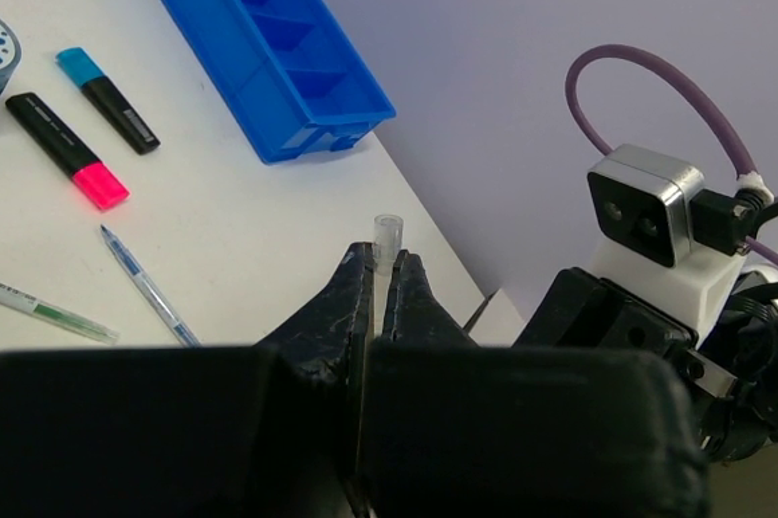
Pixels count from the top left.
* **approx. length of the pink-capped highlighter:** 10.5 cm
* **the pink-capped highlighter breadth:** 2.4 cm
